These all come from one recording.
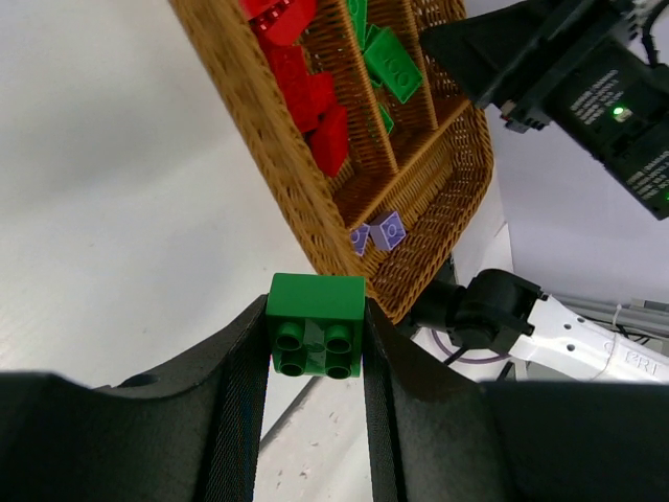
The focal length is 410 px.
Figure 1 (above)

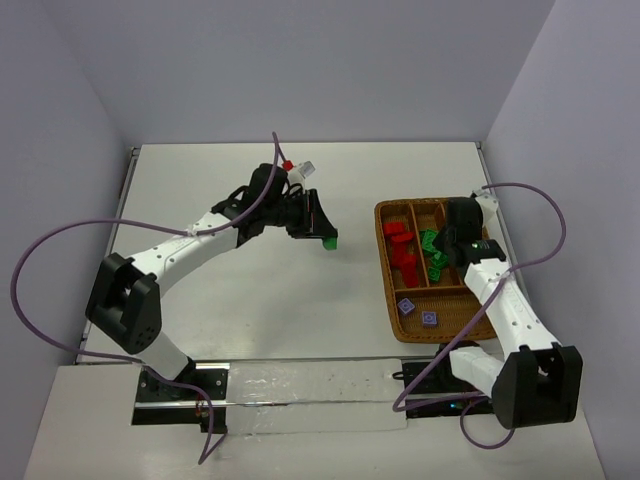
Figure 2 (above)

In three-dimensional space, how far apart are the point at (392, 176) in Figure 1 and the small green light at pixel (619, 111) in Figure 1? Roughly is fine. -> 7 in.
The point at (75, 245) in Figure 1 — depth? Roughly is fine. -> 10 in.
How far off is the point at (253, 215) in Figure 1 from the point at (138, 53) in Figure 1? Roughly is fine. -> 6 in.
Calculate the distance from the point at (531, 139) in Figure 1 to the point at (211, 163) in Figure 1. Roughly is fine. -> 19 in.
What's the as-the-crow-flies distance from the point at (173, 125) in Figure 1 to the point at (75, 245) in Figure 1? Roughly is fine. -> 4 in.
